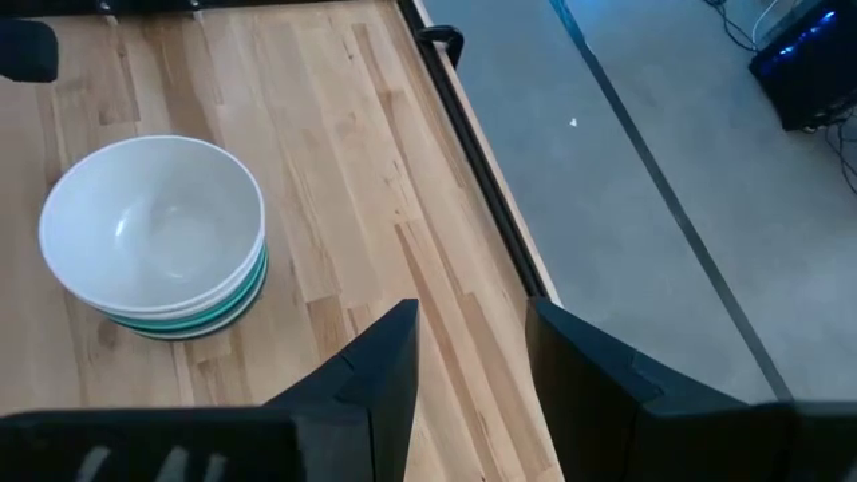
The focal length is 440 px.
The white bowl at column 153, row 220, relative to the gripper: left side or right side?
left

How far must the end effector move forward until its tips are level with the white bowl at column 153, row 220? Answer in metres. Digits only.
0.269

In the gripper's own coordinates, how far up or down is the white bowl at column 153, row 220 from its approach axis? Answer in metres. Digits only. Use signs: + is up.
-0.060

